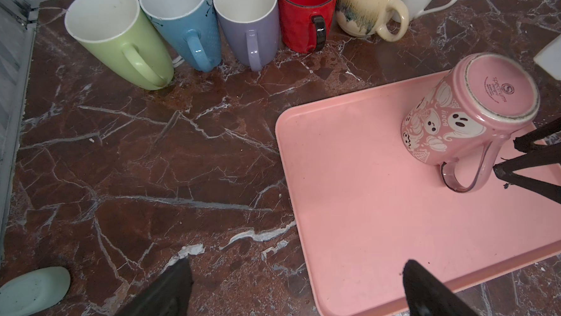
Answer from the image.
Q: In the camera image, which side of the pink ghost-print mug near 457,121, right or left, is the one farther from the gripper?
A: Right
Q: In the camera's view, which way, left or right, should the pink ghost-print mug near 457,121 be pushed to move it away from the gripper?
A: Right
